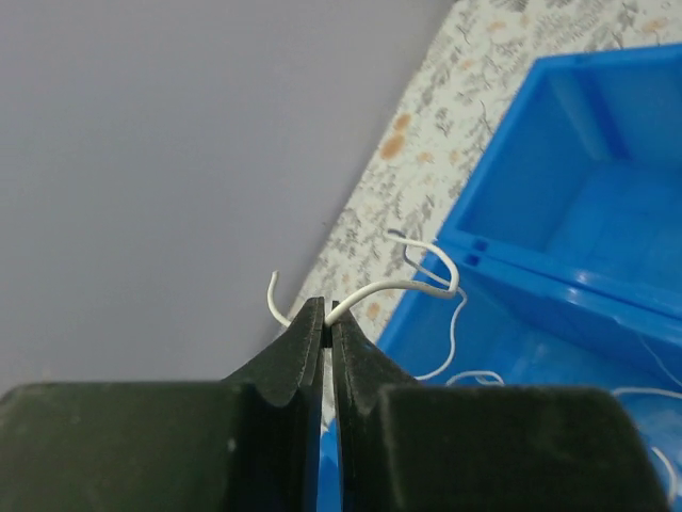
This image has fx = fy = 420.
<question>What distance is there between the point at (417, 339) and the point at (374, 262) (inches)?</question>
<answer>8.1 inches</answer>
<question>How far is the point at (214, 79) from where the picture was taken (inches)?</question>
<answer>18.2 inches</answer>
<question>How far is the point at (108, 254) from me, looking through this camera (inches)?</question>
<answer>17.3 inches</answer>
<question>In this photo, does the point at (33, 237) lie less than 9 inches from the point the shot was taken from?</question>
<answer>No</answer>
